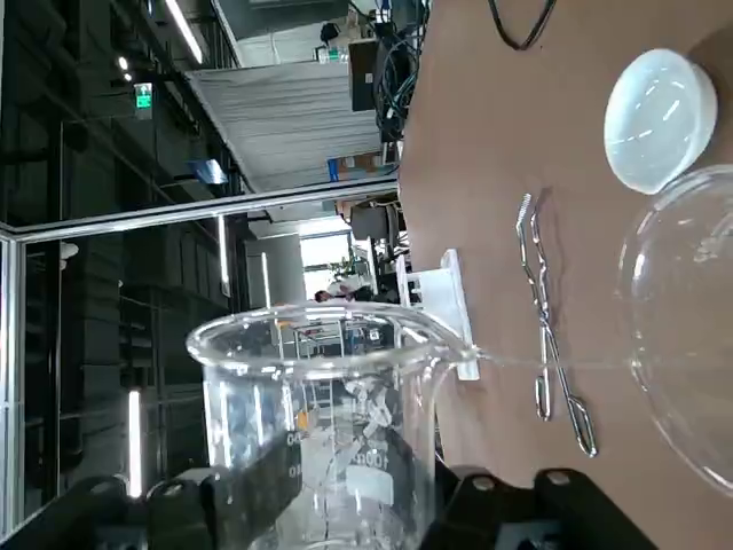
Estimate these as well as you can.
Quick check: how far is the spot at 550,175 from the spot at 252,201 in meters? Number only.
=> 1.052
Estimate the real-world distance between the spot at 100,230 and the spot at 614,379. (in meters) Number only.
=> 1.347
In the actual world, the spot at 596,150 is how far from the spot at 467,414 in meters? Number only.
=> 0.625
which one closer to camera, the spot at 614,379 or the spot at 467,414?
=> spot at 614,379
What distance separates the spot at 550,175 from the camera in meters? Number only.
=> 0.380
